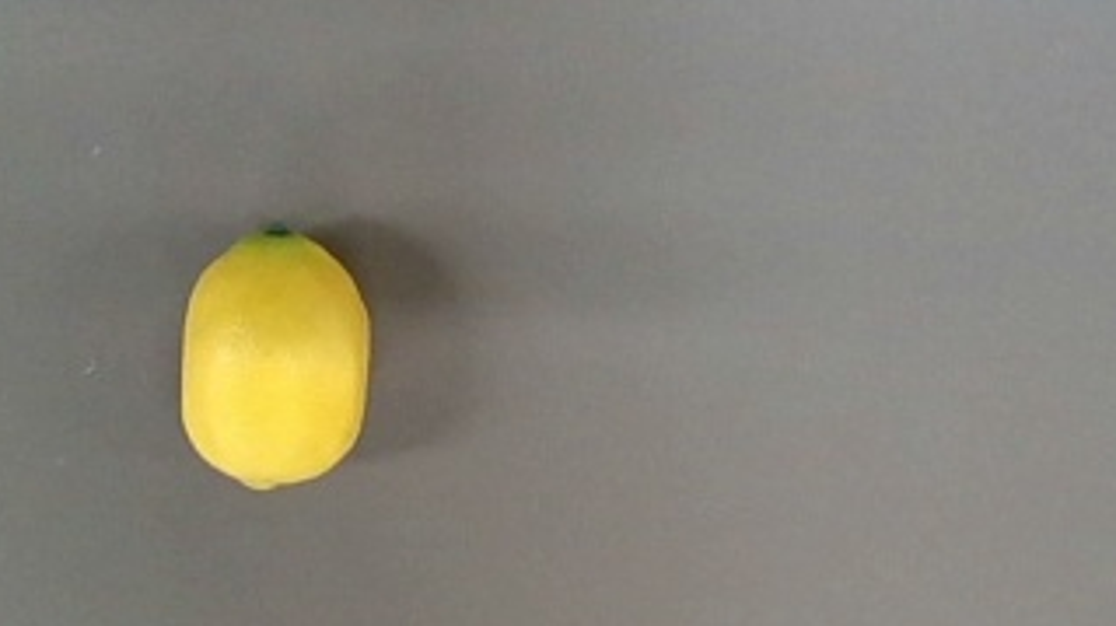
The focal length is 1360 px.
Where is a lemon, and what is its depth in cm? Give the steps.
Position in the image: (278, 340)
Endpoints: (276, 229), (276, 487)
Span in the image = 487 - 229 = 258 px
True span: about 8.7 cm
Depth = focal length * true span / span in the image = 1360 * 8.7 / 258 = 45.9 cm
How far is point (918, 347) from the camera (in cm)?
48.9
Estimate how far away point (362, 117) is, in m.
0.47
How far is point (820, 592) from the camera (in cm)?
52.1
